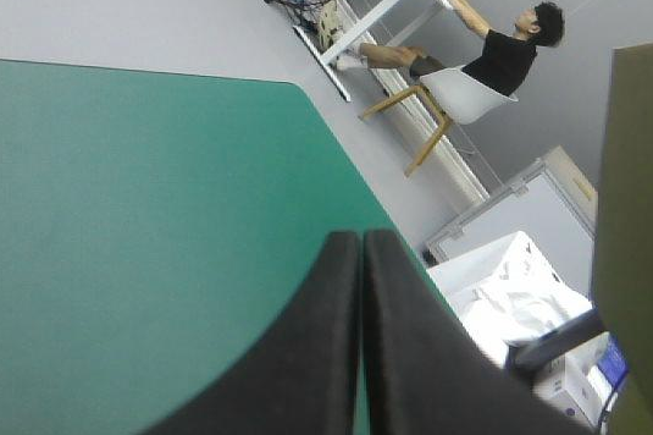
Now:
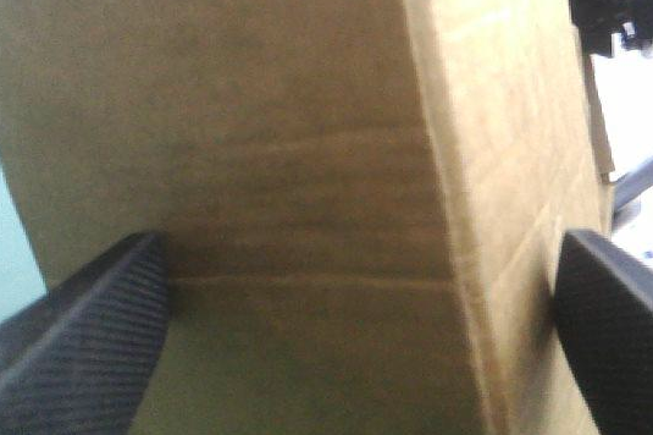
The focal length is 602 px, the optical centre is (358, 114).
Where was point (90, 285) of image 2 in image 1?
on the gripper
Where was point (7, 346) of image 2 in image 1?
on the gripper
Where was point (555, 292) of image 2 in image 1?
on the gripper
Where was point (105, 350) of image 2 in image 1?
on the gripper
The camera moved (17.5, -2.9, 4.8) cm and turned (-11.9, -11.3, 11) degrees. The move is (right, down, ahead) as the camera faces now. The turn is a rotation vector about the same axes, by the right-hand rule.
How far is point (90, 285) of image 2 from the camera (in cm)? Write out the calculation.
Match in image 1: it moves with the camera, so can't triangulate
Depth ≈ 9.4 cm
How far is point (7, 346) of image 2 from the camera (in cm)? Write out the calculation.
Match in image 1: it moves with the camera, so can't triangulate
Depth ≈ 7.8 cm
